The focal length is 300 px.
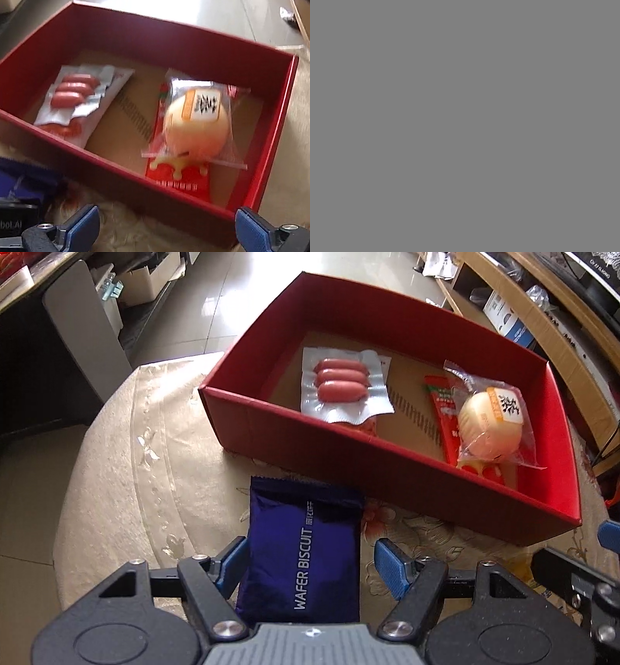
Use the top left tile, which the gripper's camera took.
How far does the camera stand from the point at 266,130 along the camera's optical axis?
0.903 feet

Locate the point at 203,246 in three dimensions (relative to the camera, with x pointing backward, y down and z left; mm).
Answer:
(-233, 99, -40)

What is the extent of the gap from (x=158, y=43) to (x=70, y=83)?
10.7 centimetres

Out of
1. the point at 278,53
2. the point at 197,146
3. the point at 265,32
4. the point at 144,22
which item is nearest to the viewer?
the point at 197,146

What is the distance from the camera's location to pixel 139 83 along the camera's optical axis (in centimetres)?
34.0

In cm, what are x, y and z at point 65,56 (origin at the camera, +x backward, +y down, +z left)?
(-37.0, -9.0, 11.5)

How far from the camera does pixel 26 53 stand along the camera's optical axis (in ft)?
1.021

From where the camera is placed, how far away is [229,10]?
0.946m

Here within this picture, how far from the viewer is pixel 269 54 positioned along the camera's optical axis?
278 millimetres

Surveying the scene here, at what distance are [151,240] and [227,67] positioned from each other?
0.629ft

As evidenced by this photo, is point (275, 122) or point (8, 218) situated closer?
point (8, 218)

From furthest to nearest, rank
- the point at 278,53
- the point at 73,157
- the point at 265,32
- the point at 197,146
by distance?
the point at 265,32 > the point at 278,53 > the point at 197,146 > the point at 73,157

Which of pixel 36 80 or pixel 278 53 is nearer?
pixel 278 53

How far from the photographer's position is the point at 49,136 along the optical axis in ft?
0.730

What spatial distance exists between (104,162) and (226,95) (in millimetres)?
119

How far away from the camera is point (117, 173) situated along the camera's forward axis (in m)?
0.205

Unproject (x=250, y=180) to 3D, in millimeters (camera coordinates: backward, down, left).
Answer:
(-247, 47, -82)

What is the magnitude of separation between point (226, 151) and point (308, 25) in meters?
0.627

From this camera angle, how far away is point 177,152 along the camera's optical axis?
0.248 m

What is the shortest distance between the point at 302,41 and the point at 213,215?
33.03 inches

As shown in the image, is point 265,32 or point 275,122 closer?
point 275,122

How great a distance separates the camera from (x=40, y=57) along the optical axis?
332mm

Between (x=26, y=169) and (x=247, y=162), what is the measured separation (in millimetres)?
206
